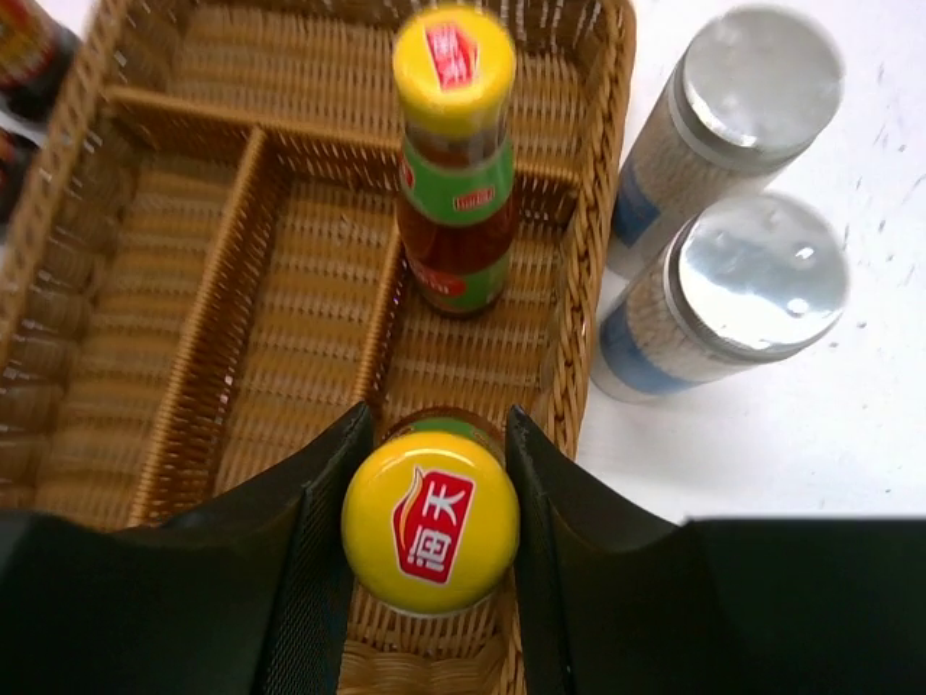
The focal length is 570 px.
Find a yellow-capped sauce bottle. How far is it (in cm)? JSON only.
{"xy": [455, 51], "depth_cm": 14.8}
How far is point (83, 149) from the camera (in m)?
0.298
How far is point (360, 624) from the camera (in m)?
0.297
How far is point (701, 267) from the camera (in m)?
0.187
